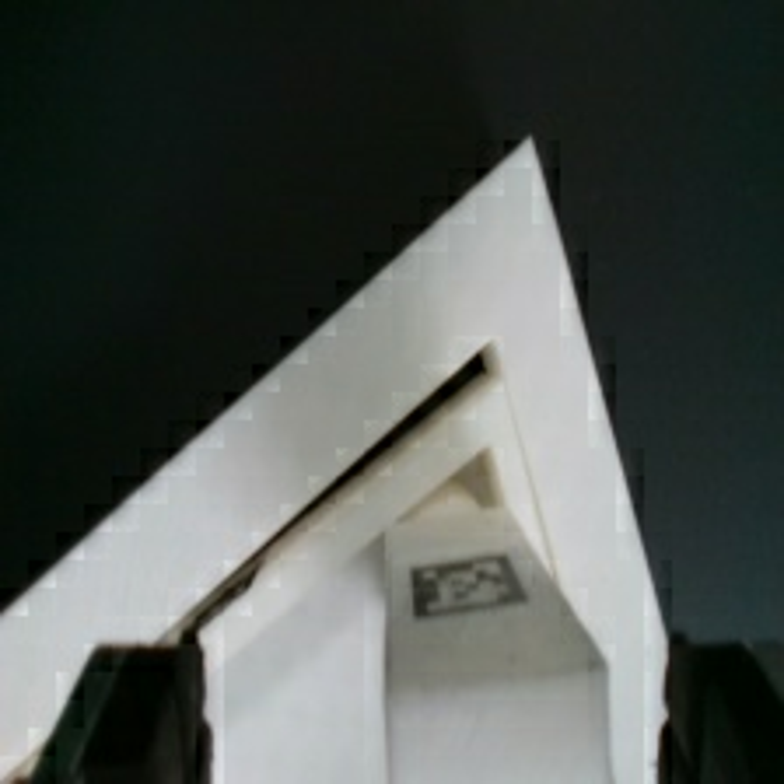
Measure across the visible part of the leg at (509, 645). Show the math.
Physical size ≈ 3.2 cm
Edge pixels: (391, 648), (591, 644)
Size in the image = √((591 - 391)² + (648 - 644)²) = 200 px
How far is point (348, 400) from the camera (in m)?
0.133
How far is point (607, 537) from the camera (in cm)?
13.6
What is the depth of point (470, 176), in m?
0.159
